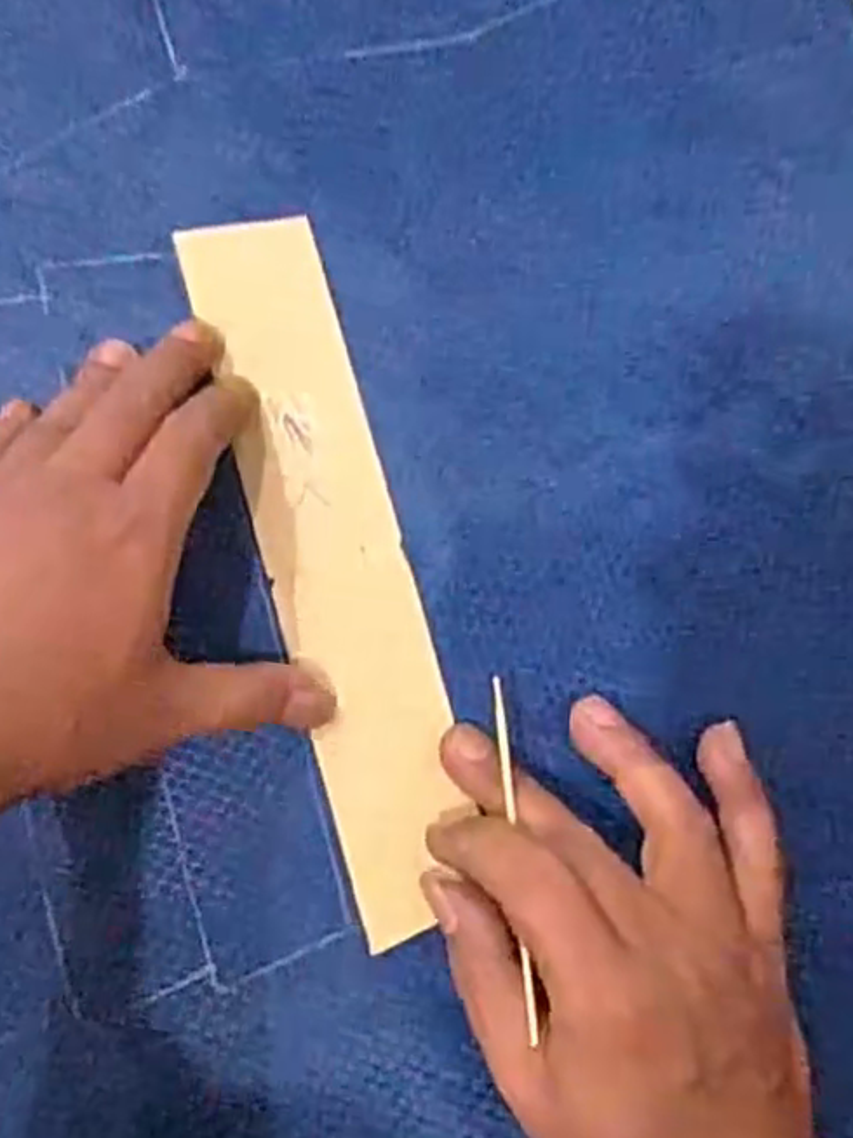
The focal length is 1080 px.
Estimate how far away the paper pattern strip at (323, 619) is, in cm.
35.8
